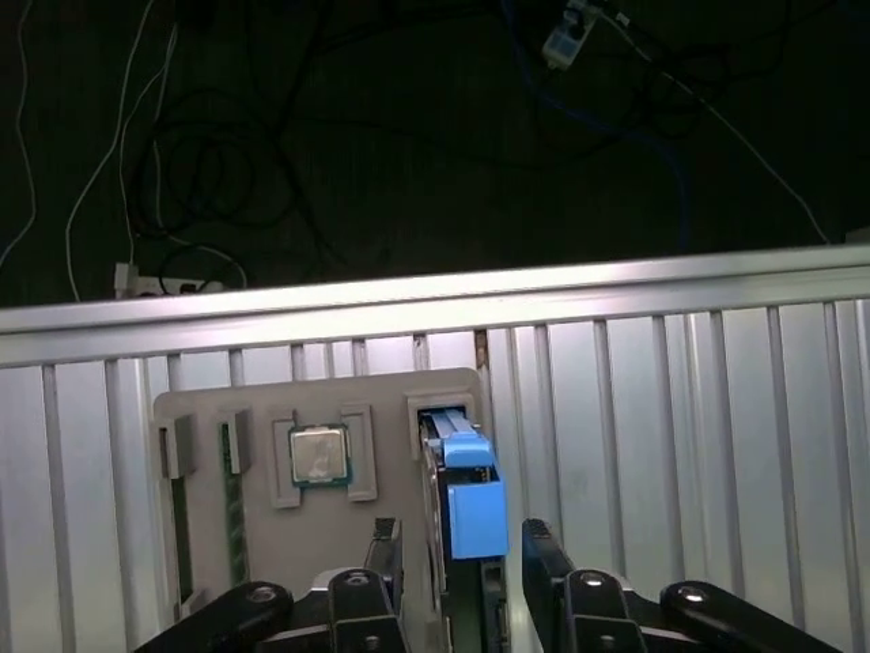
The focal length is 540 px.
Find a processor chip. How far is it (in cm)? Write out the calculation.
Pixel: (318, 448)
Opposite edges: (317, 426), (322, 484)
Span in the image = sqrt((322 - 317)^2 + (484 - 426)^2) = 58 px
Physical span ≈ 3.6 cm
Distance = focal length * physical span / span in the image = 540 * 3.6 / 58 = 33.5 cm
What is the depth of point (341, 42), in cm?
117.8
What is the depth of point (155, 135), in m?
1.18
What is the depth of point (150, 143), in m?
1.18
